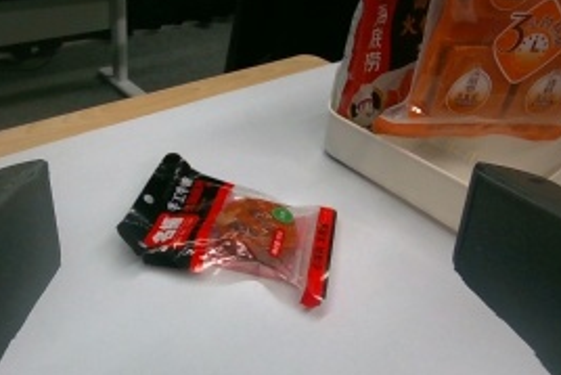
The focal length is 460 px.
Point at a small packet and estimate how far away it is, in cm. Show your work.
Pixel: (202, 225)
Edges: (137, 200), (327, 267)
Size in the image = sqrt((327 - 137)**2 + (267 - 200)**2) = 201 px
True size ~ 15.0 cm
Distance = focal length * true size / size in the image = 460 * 15.0 / 201 = 34.3 cm
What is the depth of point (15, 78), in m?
1.920
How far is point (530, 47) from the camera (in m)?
0.339
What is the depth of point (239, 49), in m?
1.602
